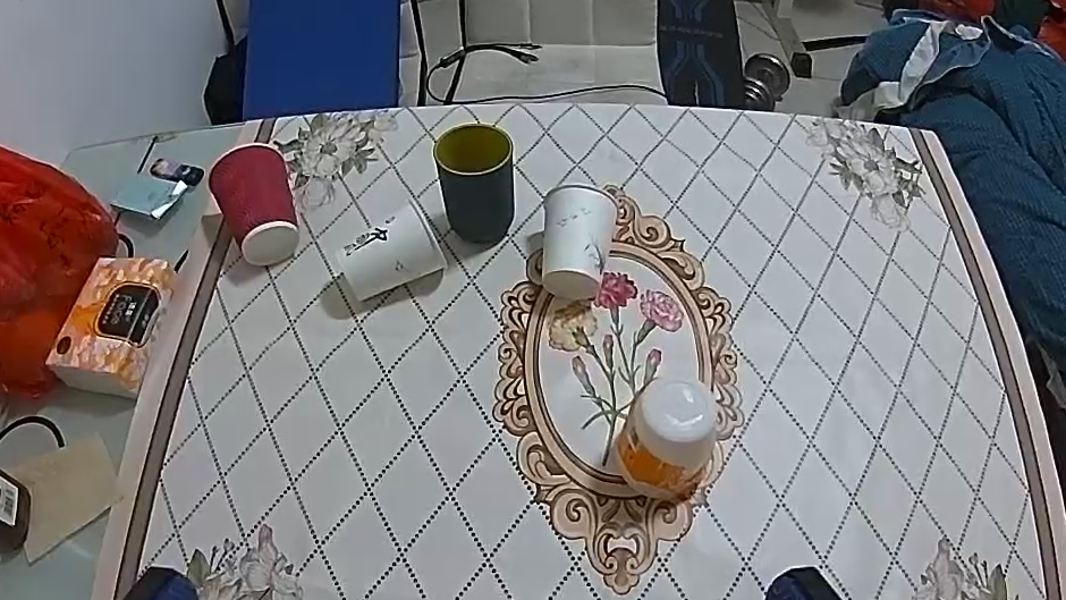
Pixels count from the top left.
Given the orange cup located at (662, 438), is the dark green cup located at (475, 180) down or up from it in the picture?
up
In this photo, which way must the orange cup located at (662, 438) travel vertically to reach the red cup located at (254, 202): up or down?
up
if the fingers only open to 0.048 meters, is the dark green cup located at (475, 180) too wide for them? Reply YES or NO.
YES
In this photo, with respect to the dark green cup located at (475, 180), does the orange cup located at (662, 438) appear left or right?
right
